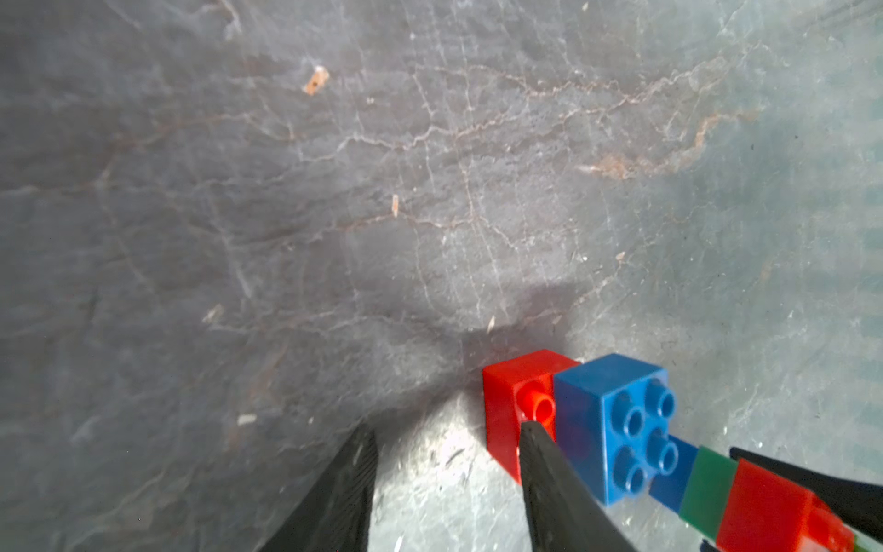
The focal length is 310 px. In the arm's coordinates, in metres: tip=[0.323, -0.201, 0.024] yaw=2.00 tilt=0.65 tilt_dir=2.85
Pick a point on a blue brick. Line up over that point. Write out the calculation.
Blue brick: at (616, 420)
Spot straight below the gripper: (428, 425)
Error right in the picture ~ 0.044 m
Error up in the picture ~ 0.008 m
Picture right, in the arm's axes = (cos(yaw), sin(yaw)) = (cos(2.00), sin(2.00)) = (-0.416, 0.909)
Picture up, in the arm's axes = (-sin(yaw), cos(yaw)) = (-0.909, -0.416)
Move = error right * picture right + error up * picture up = 0.044 * (-0.416, 0.909) + 0.008 * (-0.909, -0.416) = (-0.026, 0.037) m
New position = tip + move = (0.323, -0.201) + (-0.026, 0.037) = (0.297, -0.164) m
Distance to move = sqrt((-0.026)**2 + 0.037**2) = 0.045 m
Lined up before the move (within 0.02 m)? 0.045 >= 0.02, so no
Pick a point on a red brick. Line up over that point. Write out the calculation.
Red brick: at (501, 406)
Spot straight below the gripper: (428, 425)
Error right in the picture ~ 0.023 m
Error up in the picture ~ 0.006 m
Picture right, in the arm's axes = (cos(yaw), sin(yaw)) = (cos(2.00), sin(2.00)) = (-0.416, 0.909)
Picture up, in the arm's axes = (-sin(yaw), cos(yaw)) = (-0.909, -0.416)
Move = error right * picture right + error up * picture up = 0.023 * (-0.416, 0.909) + 0.006 * (-0.909, -0.416) = (-0.015, 0.018) m
New position = tip + move = (0.323, -0.201) + (-0.015, 0.018) = (0.308, -0.183) m
Distance to move = sqrt((-0.015)**2 + 0.018**2) = 0.023 m
Lined up before the move (within 0.02 m)? 0.023 >= 0.02, so no
